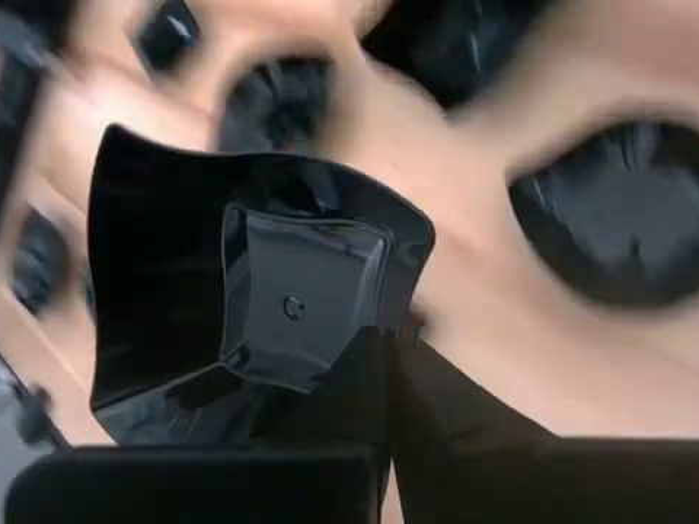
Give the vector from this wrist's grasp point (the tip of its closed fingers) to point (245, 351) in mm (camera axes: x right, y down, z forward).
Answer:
(-41, 10, 41)

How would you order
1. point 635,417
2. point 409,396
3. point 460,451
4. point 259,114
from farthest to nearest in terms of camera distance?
1. point 259,114
2. point 635,417
3. point 409,396
4. point 460,451

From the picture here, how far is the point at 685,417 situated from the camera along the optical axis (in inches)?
8.44

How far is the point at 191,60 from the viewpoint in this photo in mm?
376

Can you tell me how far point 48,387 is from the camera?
17.83 inches

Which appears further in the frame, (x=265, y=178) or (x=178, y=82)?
(x=178, y=82)

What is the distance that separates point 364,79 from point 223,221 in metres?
0.194

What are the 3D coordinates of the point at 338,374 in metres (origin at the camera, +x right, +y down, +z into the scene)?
(-0.002, 0.019, 0.078)

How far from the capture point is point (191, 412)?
14.0cm

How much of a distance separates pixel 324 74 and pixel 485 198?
0.127 m

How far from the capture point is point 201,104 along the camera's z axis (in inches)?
14.52

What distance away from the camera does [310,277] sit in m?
0.143

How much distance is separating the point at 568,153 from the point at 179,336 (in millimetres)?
188

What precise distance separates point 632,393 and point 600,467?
227mm

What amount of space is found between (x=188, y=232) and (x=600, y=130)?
186 millimetres

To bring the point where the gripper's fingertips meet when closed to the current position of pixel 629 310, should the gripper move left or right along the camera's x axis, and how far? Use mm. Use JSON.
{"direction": "right", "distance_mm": 113}

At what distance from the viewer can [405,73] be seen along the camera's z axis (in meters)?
0.262

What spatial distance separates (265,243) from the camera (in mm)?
146

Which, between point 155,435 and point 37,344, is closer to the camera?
point 155,435

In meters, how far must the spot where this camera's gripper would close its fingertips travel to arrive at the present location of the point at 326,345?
0.034

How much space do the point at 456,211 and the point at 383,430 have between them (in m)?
0.220

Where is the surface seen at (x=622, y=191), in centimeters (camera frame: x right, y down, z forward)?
(11.9, -3.1, 20.8)

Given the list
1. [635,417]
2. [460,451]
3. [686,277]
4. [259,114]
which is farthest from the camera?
[259,114]

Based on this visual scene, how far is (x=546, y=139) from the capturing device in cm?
24.9

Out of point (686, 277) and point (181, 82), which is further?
point (181, 82)

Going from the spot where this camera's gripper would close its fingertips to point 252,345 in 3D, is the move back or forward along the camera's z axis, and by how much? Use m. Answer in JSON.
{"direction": "forward", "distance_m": 0.040}

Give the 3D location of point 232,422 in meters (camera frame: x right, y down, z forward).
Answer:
(-0.035, 0.048, 0.138)
